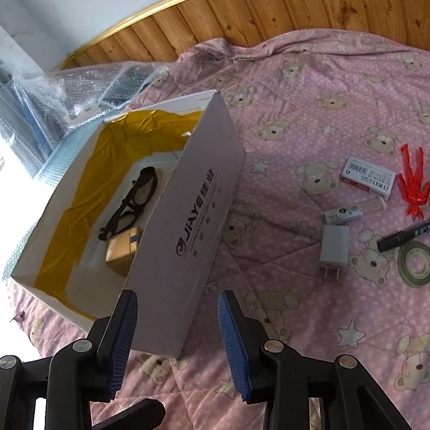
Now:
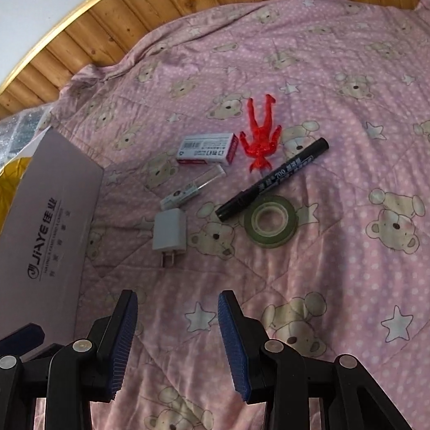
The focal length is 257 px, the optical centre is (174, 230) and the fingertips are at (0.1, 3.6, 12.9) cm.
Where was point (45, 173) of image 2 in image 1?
[208, 141]
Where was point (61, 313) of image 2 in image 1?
[191, 298]
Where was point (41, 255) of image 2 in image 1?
[191, 230]
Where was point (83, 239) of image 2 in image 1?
[223, 223]
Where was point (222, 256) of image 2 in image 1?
[377, 283]
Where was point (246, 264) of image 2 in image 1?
[394, 296]
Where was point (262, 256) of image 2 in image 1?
[406, 293]
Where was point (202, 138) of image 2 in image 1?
[369, 166]
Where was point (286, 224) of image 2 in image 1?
[429, 272]
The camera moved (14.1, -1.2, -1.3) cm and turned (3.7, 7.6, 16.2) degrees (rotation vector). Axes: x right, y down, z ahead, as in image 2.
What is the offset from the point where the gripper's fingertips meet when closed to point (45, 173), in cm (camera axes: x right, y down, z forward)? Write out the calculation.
In image 1: (208, 141)
Lens distortion: too large to triangulate
Depth: about 29.2 cm
Right of the camera: about -16.6 cm
Down from the camera: about -7.3 cm
Offset = (right, down, depth) - fingertips = (-16.6, -7.3, 29.2) - (0.1, 3.6, 12.9) = (-16.7, -10.9, 16.3) cm
Would the fingertips close on that exact spot? no
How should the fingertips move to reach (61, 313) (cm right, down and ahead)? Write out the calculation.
In image 1: (191, 298)
Lens distortion: too large to triangulate
Depth: about 27.7 cm
Right of the camera: about -13.7 cm
Down from the camera: about 10.0 cm
Offset = (right, down, depth) - fingertips = (-13.7, 10.0, 27.7) - (0.1, 3.6, 12.9) = (-13.8, 6.4, 14.8) cm
Would the fingertips close on that exact spot? no
